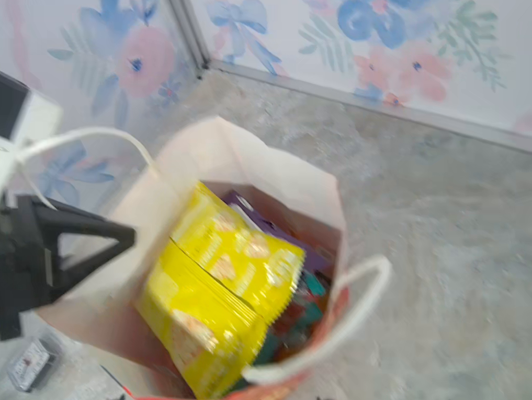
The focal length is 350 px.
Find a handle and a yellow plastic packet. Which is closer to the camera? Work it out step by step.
Handle: pixel (270, 374), depth ~ 23.2 cm
Yellow plastic packet: pixel (222, 280), depth ~ 26.6 cm
Compare the depths: 23.2 < 26.6
Closer to the camera: handle
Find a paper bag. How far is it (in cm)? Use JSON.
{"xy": [214, 154], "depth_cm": 30.9}
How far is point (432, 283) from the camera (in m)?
0.42
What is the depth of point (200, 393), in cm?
25.2
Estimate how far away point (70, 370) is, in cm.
52.4
